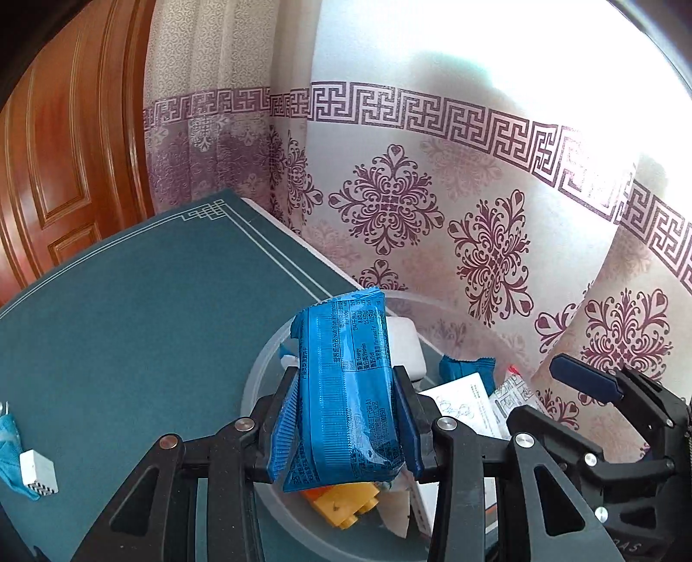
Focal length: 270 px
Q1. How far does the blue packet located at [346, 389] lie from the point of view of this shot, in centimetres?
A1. 10.6

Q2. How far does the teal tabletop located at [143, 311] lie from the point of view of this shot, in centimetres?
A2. 22.5

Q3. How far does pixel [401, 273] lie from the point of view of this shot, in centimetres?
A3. 36.7

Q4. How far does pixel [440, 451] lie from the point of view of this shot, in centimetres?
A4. 6.9

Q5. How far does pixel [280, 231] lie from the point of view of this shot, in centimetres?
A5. 36.2

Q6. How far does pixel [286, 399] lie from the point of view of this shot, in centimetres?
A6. 9.5

